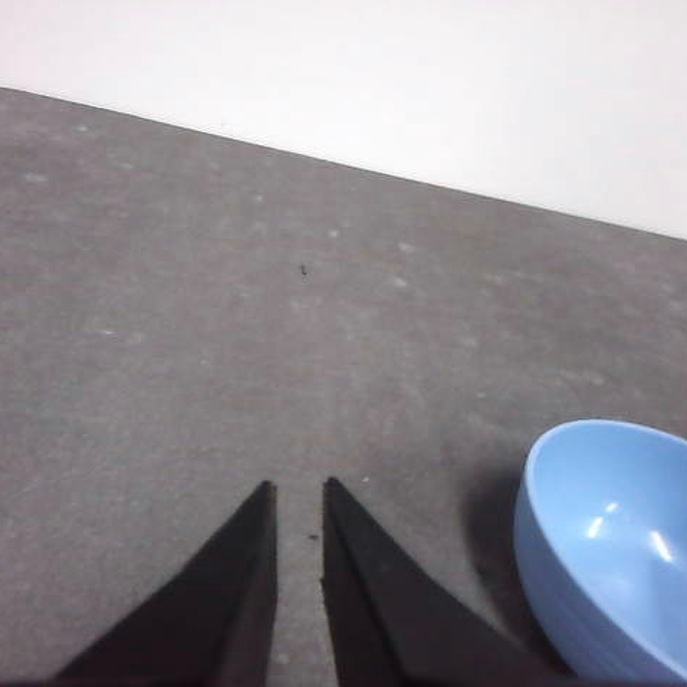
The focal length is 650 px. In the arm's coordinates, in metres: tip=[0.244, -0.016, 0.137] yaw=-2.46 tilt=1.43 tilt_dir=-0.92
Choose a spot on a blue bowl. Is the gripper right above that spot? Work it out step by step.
Blue bowl: at (643, 549)
Where the gripper would land: below the picture
Offset right in the picture ≈ 0.178 m
Offset up in the picture ≈ 0.121 m
Picture right, in the arm's axes = (cos(yaw), sin(yaw)) = (cos(-2.46), sin(-2.46)) = (-0.777, -0.630)
Picture up, in the arm's axes = (-sin(yaw), cos(yaw)) = (0.630, -0.777)
Move = offset right × picture right + offset up × picture up = 0.178 × (-0.777, -0.630) + 0.121 × (0.630, -0.777) = (-0.062, -0.206) m
Target = tip + move = (0.244, -0.016) + (-0.062, -0.206) = (0.182, -0.222) m
Length of the move = √((-0.062)² + (-0.206)²) = 0.215 m
Lined up (within 0.02 m)? 0.215 ≥ 0.02, so no
